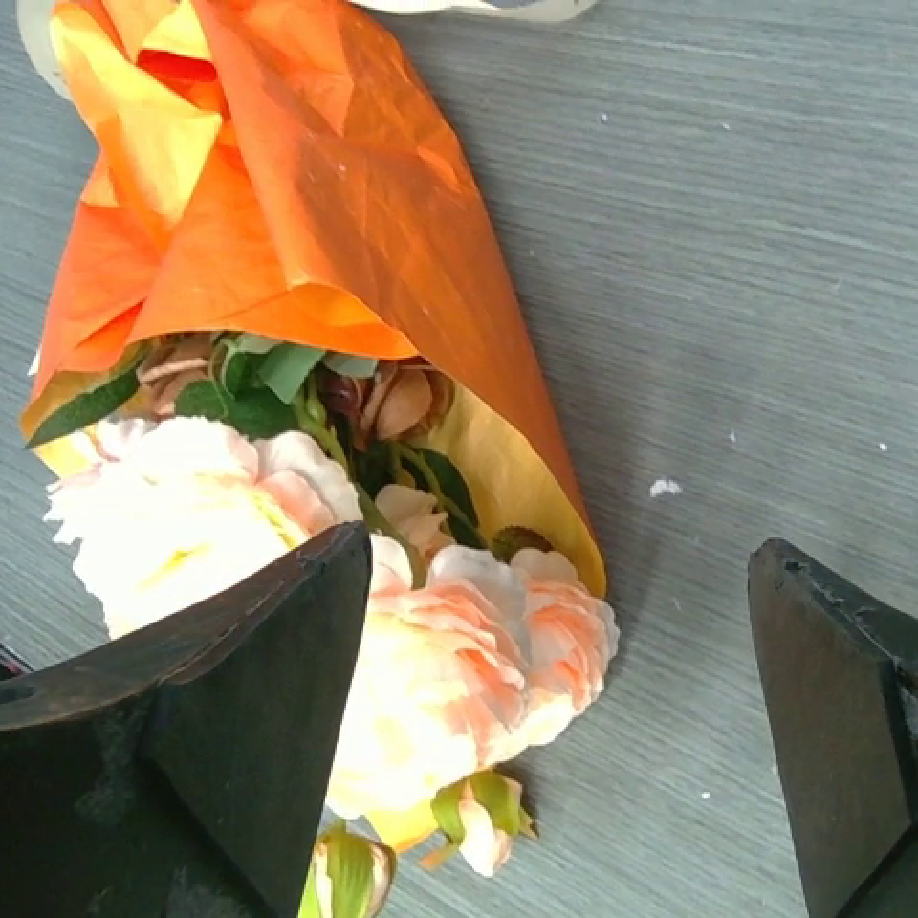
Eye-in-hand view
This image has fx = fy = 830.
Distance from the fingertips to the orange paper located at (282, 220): eleven centimetres.
